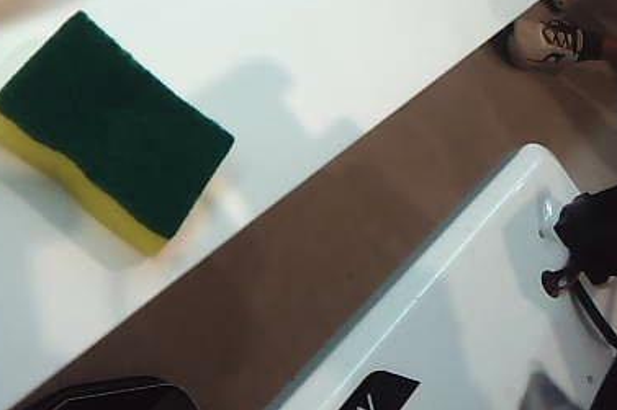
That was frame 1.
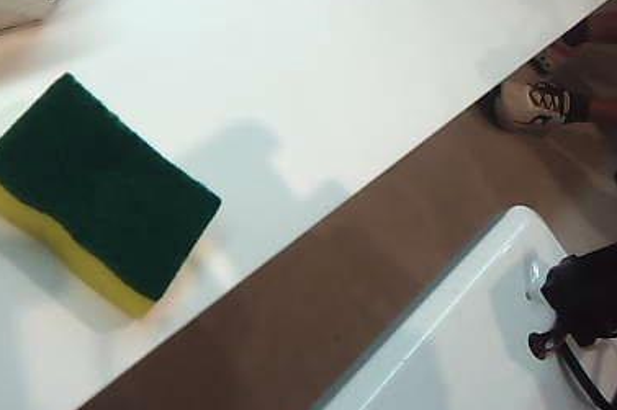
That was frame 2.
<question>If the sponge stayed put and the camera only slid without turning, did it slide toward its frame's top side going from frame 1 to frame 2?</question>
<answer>yes</answer>
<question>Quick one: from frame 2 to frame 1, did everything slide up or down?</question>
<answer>up</answer>
